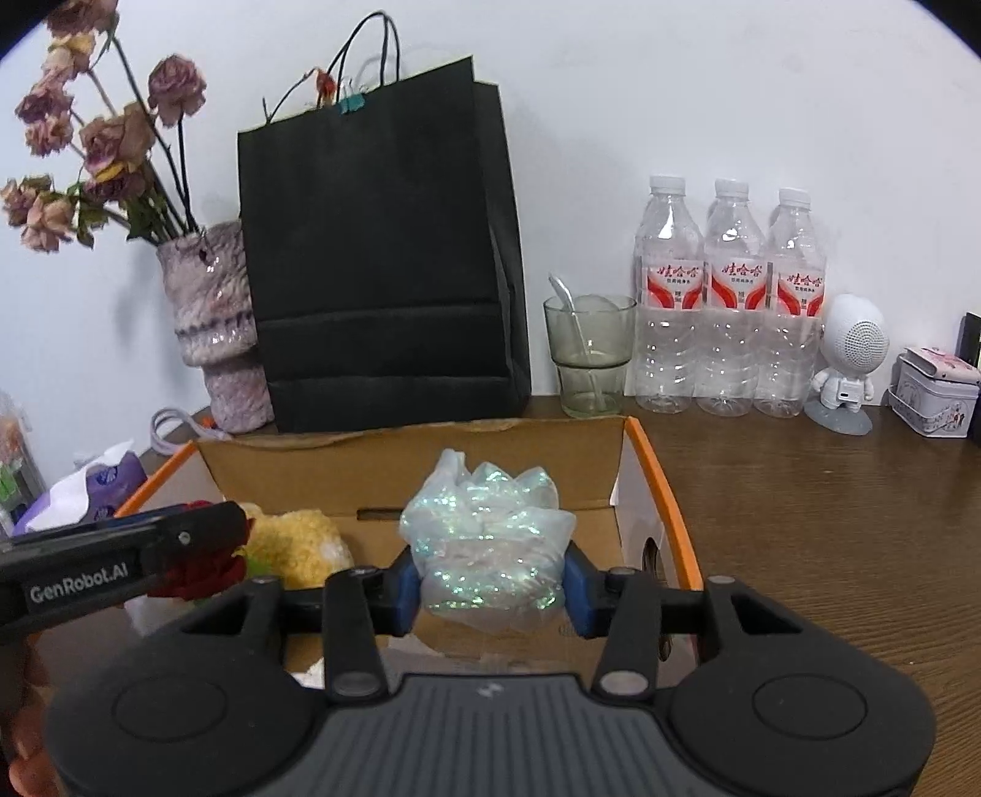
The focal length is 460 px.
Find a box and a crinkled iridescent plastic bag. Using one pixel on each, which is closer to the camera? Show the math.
Box: at (359, 477), depth ≈ 30.8 cm
Crinkled iridescent plastic bag: at (488, 537), depth ≈ 13.2 cm
Comparison: 13.2 < 30.8
Closer to the camera: crinkled iridescent plastic bag
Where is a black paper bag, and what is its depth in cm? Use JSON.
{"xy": [379, 217], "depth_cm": 33.3}
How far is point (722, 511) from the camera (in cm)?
29.2
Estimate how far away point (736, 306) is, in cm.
35.3
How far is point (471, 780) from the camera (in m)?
0.039
